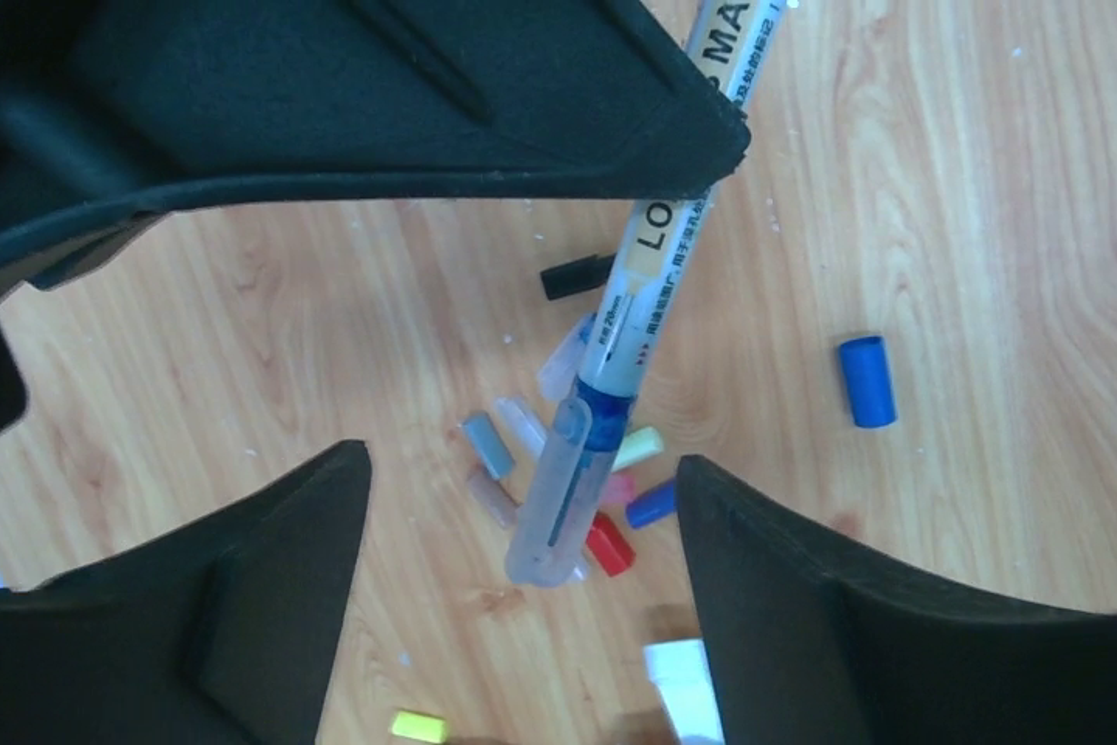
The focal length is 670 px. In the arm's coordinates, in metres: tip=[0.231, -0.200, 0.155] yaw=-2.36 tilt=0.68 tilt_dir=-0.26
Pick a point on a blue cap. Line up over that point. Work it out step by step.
Blue cap: at (866, 371)
Going straight down, the gripper lands at: (657, 333)
Error right in the picture ≈ 0.079 m
Error up in the picture ≈ -0.003 m
Picture right, in the arm's axes = (cos(yaw), sin(yaw)) = (cos(-2.36), sin(-2.36)) = (-0.710, -0.704)
Picture up, in the arm's axes = (-sin(yaw), cos(yaw)) = (0.704, -0.710)
Move = error right × picture right + error up × picture up = 0.079 × (-0.710, -0.704) + (-0.003) × (0.704, -0.710) = (-0.058, -0.053) m
New position = tip + move = (0.231, -0.200) + (-0.058, -0.053) = (0.173, -0.253) m
Distance to move = √((-0.058)² + (-0.053)²) = 0.079 m
Lined up before the move (within 0.02 m)? 0.079 ≥ 0.02, so no
